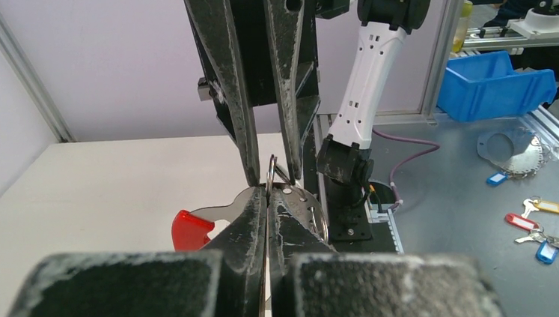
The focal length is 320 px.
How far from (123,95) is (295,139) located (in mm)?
841

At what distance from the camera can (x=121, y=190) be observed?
2.342 ft

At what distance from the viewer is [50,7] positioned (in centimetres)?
70.6

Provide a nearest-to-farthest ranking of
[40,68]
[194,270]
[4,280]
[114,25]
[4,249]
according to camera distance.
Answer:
[194,270] < [4,280] < [4,249] < [114,25] < [40,68]

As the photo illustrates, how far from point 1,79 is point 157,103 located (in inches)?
13.89

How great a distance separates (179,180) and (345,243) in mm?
391

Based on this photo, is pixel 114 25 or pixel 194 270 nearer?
pixel 194 270

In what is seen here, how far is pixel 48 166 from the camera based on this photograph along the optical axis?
2.626ft

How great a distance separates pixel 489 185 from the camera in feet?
2.104

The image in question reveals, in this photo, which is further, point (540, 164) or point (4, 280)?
point (540, 164)

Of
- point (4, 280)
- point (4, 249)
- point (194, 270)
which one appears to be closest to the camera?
point (194, 270)

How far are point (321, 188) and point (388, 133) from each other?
0.254 metres

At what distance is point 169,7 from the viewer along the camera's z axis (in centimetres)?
70.5

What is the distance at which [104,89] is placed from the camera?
837mm

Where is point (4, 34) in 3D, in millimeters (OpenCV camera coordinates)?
(-647, -290, 731)

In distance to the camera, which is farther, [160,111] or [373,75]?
[160,111]

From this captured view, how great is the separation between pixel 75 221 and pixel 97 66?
39.1 centimetres

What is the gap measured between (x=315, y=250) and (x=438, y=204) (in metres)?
0.615

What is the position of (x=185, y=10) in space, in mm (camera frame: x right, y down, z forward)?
(-211, -330, 708)

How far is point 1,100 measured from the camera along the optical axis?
0.737 m

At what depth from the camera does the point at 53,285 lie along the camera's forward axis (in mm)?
32

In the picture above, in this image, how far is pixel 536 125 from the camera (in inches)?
30.64

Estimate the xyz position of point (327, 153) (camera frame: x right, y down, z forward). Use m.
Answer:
(0.081, -0.009, 0.548)
